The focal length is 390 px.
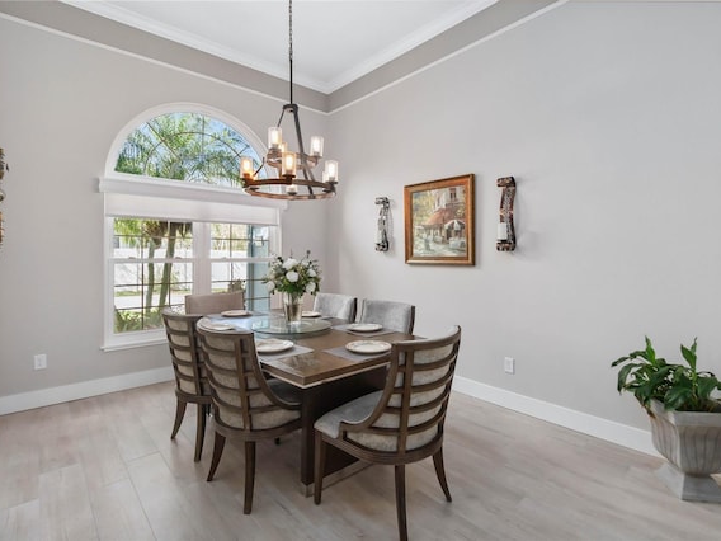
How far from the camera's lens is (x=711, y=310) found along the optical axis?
7.55 ft

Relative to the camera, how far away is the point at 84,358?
3658mm

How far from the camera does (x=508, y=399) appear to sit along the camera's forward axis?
11.0 feet

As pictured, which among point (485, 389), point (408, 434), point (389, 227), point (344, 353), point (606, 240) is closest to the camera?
point (408, 434)

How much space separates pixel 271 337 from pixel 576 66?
3.01m

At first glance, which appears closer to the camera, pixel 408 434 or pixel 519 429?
pixel 408 434

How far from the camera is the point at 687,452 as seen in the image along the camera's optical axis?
2039 millimetres

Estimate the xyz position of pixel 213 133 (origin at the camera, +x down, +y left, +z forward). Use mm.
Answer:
(-1559, 1669, 4477)

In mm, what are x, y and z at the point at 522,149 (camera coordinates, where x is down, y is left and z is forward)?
(-1025, -1369, 3223)

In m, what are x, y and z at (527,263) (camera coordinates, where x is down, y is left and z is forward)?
(-0.06, -1.40, 3.20)

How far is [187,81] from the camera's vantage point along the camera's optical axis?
4.18 meters

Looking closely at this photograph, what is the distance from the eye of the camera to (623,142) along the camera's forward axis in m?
2.63

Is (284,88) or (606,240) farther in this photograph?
(284,88)

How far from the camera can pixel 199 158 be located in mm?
4387

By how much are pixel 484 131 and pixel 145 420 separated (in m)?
3.77

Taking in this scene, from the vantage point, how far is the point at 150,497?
7.03ft

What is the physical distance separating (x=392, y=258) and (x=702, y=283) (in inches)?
107

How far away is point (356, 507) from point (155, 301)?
314 centimetres

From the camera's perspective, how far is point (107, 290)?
3.78 metres

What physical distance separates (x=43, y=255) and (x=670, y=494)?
484cm

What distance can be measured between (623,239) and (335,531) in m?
2.57

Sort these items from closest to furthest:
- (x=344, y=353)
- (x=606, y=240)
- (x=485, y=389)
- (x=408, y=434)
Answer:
(x=408, y=434) → (x=344, y=353) → (x=606, y=240) → (x=485, y=389)

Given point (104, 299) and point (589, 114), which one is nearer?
point (589, 114)
